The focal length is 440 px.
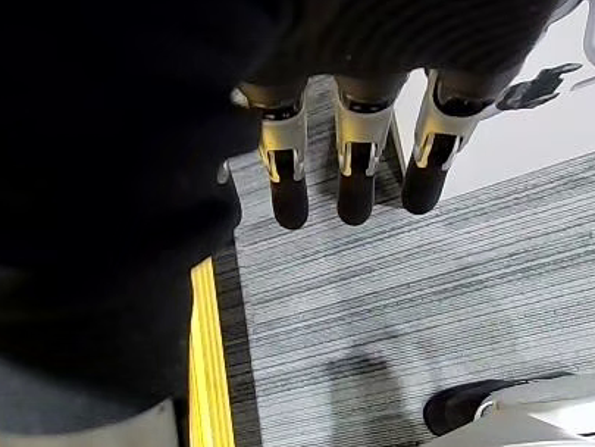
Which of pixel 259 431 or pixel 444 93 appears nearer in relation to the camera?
pixel 444 93

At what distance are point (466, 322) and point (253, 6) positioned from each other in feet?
1.716

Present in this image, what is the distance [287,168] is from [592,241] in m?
0.477

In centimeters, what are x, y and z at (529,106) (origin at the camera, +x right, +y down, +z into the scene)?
(22.4, -11.2, 43.2)

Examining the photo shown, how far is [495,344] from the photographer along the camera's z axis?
48.7cm

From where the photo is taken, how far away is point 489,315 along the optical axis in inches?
19.77

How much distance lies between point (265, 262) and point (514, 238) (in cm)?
34.6

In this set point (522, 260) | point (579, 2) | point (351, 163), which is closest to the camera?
point (351, 163)

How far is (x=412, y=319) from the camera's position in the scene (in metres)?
0.544

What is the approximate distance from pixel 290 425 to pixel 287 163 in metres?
0.501

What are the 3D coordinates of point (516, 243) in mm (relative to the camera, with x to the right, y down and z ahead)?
(266, 24, 521)

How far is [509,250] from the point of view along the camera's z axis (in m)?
0.522

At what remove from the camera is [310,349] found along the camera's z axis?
58.9 centimetres

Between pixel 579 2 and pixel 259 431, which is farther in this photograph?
pixel 259 431

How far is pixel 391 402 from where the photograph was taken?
0.525 m

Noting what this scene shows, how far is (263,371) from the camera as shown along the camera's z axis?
60.5 cm

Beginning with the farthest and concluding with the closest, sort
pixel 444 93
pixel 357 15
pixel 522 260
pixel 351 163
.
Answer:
pixel 522 260 > pixel 351 163 > pixel 444 93 > pixel 357 15

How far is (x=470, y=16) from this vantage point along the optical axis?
0.229 feet

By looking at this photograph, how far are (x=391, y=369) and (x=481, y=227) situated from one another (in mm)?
214

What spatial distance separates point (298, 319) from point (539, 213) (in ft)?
1.114

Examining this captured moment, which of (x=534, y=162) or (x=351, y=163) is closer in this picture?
(x=351, y=163)

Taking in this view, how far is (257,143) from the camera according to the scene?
0.070 meters

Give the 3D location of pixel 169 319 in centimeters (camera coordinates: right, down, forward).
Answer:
(-1.8, 1.3, 6.0)
